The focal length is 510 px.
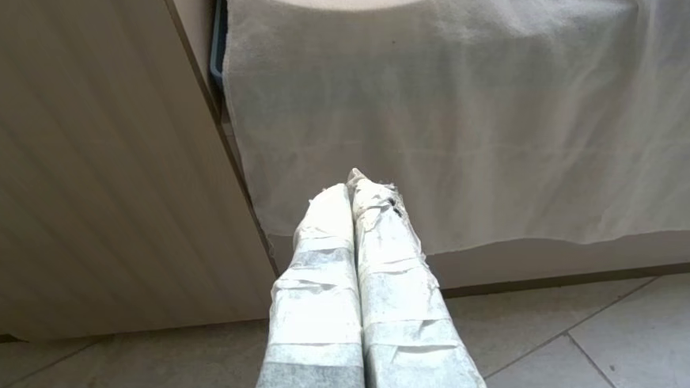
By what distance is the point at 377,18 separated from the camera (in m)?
0.380

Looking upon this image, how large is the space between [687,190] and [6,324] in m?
0.854

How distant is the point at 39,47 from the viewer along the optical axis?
0.339 meters

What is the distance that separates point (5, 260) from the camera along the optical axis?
53.9 centimetres

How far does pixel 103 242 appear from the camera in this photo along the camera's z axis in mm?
528

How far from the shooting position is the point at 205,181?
0.464 m

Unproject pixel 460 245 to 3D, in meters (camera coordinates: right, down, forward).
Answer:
(0.122, 0.056, 0.545)

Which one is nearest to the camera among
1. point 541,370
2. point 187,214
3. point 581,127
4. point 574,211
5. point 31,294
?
point 581,127

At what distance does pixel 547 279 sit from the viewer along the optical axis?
732mm

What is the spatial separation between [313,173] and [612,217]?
12.74 inches

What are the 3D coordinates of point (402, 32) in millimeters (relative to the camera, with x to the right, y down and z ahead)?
(41, -118, 386)

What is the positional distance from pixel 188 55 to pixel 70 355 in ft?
2.000

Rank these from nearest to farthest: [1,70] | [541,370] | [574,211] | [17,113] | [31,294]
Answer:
1. [1,70]
2. [17,113]
3. [574,211]
4. [31,294]
5. [541,370]

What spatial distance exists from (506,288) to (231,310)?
1.288ft

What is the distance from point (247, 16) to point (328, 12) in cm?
6.5

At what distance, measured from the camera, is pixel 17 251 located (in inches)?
20.77

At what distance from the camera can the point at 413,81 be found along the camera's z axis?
1.337 feet

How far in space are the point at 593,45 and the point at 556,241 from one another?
0.287 meters

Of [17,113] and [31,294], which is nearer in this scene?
[17,113]

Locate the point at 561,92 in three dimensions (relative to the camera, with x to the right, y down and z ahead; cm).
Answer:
(17.4, -8.2, 42.7)

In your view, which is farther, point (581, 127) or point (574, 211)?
point (574, 211)

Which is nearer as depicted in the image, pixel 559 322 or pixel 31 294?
pixel 31 294

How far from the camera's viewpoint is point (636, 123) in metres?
0.458
